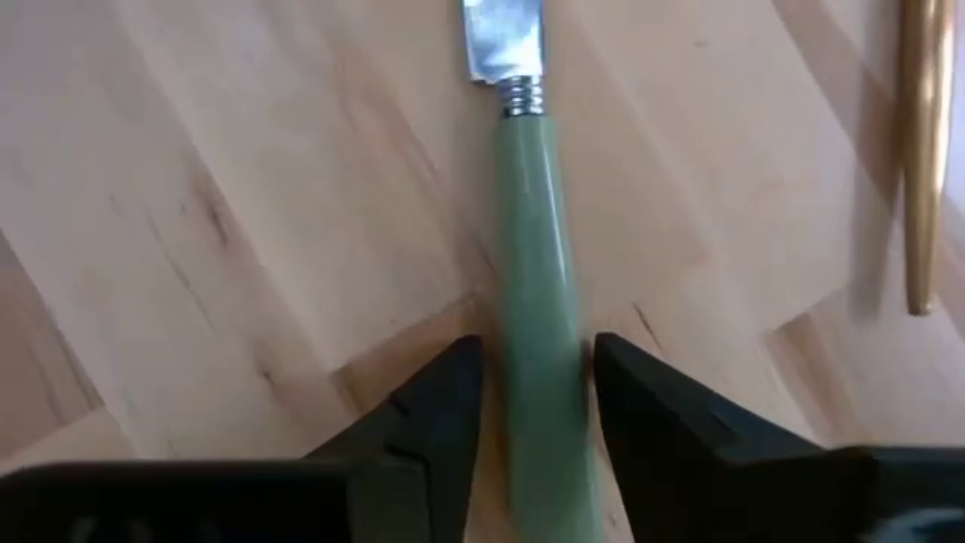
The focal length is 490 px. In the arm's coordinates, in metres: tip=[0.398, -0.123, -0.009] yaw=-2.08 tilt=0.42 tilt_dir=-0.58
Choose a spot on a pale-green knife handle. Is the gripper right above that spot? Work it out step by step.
Pale-green knife handle: pixel (554, 503)
Where the gripper would land: (538, 355)
Error right in the image ~ 0.003 m
Error up in the image ~ -0.030 m
Image right, in the arm's axes = (cos(yaw), sin(yaw)) = (cos(-2.08), sin(-2.08)) = (-0.487, -0.873)
Image up, in the arm's axes = (-sin(yaw), cos(yaw)) = (0.873, -0.487)
Move = error right * image right + error up * image up = 0.003 * (-0.487, -0.873) + (-0.030) * (0.873, -0.487) = (-0.028, 0.012) m
Goal = tip + move = (0.398, -0.123) + (-0.028, 0.012) = (0.370, -0.111) m
Distance to move = sqrt((-0.028)**2 + 0.012**2) = 0.030 m
Lined up (within 0.02 m)? 0.030 >= 0.02, so no
